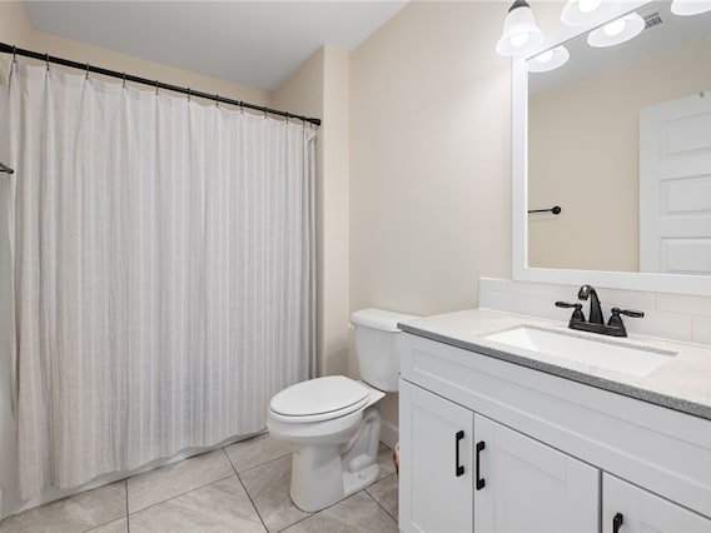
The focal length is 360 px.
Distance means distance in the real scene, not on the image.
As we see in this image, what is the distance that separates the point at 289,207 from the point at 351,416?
1300mm

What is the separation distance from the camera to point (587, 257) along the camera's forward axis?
122 centimetres

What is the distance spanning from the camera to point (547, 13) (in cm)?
132

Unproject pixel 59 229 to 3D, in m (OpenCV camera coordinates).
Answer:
(-1.32, -0.17, 1.61)

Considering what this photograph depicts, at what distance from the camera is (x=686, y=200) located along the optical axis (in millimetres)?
1008

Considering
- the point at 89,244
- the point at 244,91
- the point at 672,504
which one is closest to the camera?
the point at 672,504

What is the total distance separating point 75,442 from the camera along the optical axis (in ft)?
5.38

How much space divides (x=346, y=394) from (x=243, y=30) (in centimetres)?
213

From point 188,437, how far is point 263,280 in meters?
0.93

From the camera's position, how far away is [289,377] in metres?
2.24

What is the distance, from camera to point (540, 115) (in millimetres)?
1356

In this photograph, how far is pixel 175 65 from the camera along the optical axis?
2.53 m

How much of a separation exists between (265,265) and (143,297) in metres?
0.65

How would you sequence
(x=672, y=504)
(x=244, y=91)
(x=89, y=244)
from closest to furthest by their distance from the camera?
(x=672, y=504)
(x=89, y=244)
(x=244, y=91)

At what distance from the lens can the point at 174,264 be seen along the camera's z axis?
1870 millimetres

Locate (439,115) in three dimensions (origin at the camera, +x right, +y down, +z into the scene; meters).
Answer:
(0.41, -0.73, 1.72)

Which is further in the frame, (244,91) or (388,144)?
(244,91)

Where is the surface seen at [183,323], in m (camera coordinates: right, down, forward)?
(-0.91, 0.30, 1.90)

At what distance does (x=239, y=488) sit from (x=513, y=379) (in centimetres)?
147

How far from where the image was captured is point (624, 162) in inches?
45.0

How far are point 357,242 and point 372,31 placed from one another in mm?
1256

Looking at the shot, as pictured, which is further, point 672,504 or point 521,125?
point 521,125
